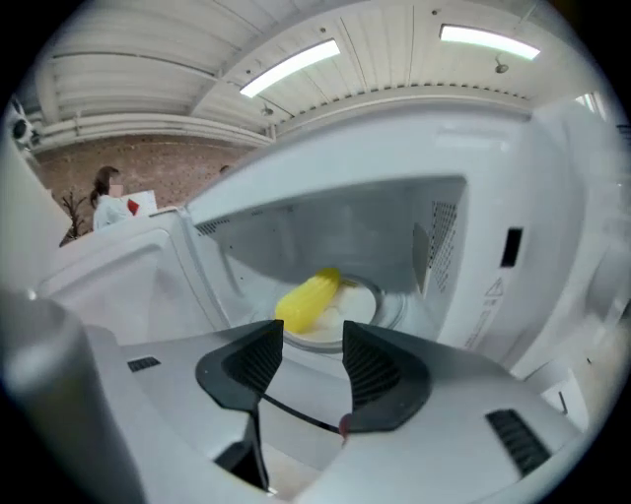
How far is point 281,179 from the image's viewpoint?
103 millimetres

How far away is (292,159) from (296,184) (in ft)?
0.058

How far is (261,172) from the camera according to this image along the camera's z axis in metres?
0.107

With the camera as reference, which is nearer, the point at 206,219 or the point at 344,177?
the point at 344,177

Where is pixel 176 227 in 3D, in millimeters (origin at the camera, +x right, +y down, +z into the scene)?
(-198, -32, 167)

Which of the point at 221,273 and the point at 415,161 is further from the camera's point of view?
the point at 221,273

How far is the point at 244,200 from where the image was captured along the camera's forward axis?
125 millimetres

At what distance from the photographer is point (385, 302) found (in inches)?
8.89

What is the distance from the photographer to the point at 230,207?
0.136m

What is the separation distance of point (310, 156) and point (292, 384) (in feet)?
0.867

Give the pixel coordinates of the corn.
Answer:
(307, 301)

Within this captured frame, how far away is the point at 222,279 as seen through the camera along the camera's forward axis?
234 mm

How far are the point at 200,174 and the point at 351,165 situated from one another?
3.010 meters

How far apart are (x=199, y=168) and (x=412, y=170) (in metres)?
3.072

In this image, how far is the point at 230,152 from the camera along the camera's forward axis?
2.422 meters

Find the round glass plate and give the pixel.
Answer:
(363,307)

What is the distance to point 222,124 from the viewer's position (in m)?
1.781

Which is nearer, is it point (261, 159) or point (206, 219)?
point (261, 159)

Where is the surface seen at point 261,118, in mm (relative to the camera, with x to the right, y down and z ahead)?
(-1090, -2724, 2374)
